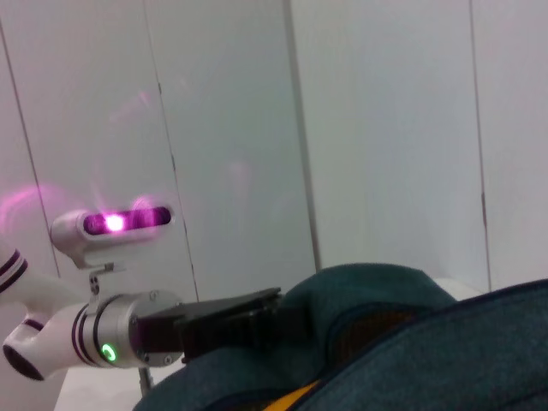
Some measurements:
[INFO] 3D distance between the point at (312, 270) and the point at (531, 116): 0.9 m
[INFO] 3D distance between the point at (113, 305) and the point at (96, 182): 0.9 m
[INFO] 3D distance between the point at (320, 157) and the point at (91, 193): 0.6 m
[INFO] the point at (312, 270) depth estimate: 1.4 m
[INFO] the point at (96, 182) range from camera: 1.3 m
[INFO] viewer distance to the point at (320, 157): 1.2 m
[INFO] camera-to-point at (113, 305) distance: 0.4 m
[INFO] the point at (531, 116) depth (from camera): 0.6 m
